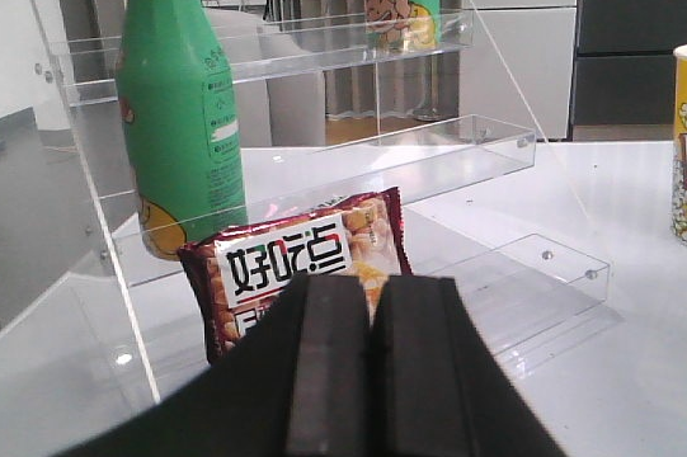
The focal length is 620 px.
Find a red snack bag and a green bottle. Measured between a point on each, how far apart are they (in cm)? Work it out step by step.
Red snack bag: pixel (239, 268), depth: about 34.3 cm
Green bottle: pixel (174, 78), depth: about 34.3 cm
Offset in the image plane: about 11.1 cm
Depth offset = 34.3 - 34.3 = 0.0 cm
Straight-line distance = sqrt(offset in the image plane^2 + depth offset^2) = sqrt(11.1^2 + 0.0^2) = 11.1 cm
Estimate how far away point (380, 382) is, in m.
0.09
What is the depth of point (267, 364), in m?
0.08
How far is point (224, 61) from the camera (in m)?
0.36
